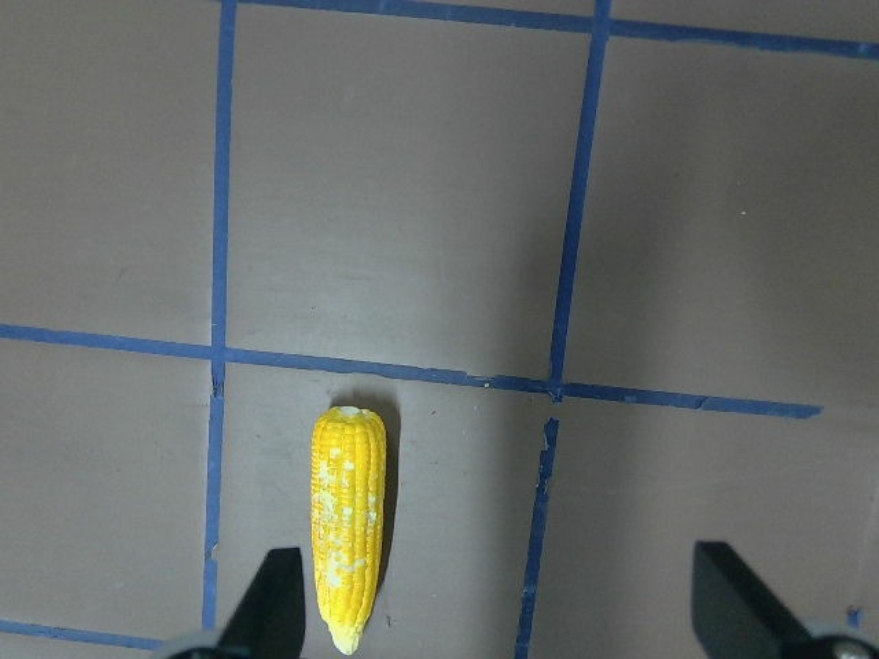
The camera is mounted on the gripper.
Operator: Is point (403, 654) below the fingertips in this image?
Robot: Yes
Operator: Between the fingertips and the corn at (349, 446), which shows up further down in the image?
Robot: The fingertips
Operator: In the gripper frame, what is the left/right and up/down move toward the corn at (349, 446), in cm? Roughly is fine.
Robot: Left by 7 cm, down by 4 cm
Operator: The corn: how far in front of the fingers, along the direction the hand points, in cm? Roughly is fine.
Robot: 24 cm
